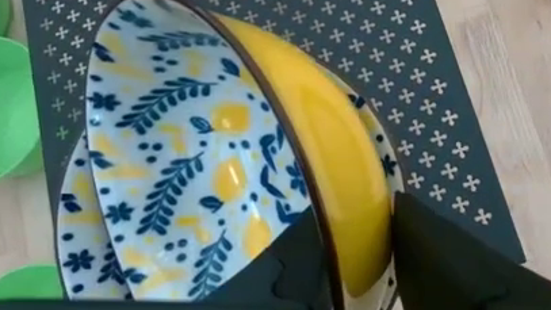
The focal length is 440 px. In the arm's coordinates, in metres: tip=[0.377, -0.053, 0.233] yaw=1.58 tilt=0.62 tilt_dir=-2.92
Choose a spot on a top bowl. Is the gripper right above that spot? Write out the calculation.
Top bowl: at (207, 161)
Spot straight below the gripper: (360, 209)
Error right in the picture ~ -0.057 m
Error up in the picture ~ 0.021 m
Picture right, in the arm's axes = (cos(yaw), sin(yaw)) = (cos(1.58), sin(1.58)) = (-0.009, 1.000)
Picture up, in the arm's axes = (-sin(yaw), cos(yaw)) = (-1.000, -0.009)
Move = error right * picture right + error up * picture up = -0.057 * (-0.009, 1.000) + 0.021 * (-1.000, -0.009) = (-0.020, -0.057) m
New position = tip + move = (0.377, -0.053) + (-0.020, -0.057) = (0.357, -0.110) m
Distance to move = sqrt((-0.020)**2 + (-0.057)**2) = 0.060 m
Lined up (within 0.02 m)? 0.060 >= 0.02, so no
